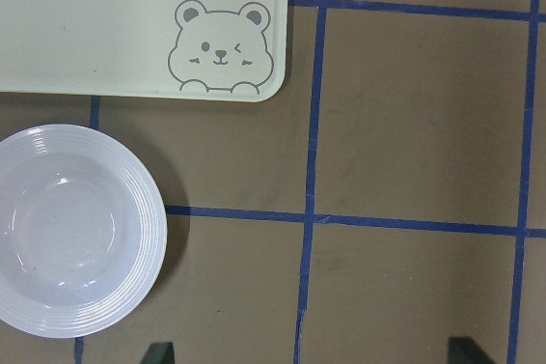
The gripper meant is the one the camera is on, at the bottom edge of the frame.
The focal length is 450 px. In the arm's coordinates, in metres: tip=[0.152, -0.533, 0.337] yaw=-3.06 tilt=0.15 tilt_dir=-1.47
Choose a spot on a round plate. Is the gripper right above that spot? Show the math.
Round plate: pixel (66, 212)
Where the gripper would land: (288, 255)
Gap right in the image ≈ -0.247 m
Gap up in the image ≈ 0.052 m
Image right, in the arm's axes = (cos(yaw), sin(yaw)) = (cos(-3.06), sin(-3.06)) = (-0.997, -0.082)
Image up, in the arm's axes = (-sin(yaw), cos(yaw)) = (0.082, -0.997)
Move = gap right × image right + gap up × image up = -0.247 × (-0.997, -0.082) + 0.052 × (0.082, -0.997) = (0.251, -0.032) m
New position = tip + move = (0.152, -0.533) + (0.251, -0.032) = (0.403, -0.565) m
Distance to move = √(0.251² + (-0.032)²) = 0.253 m
Lined up (within 0.02 m)? 0.253 ≥ 0.02, so no
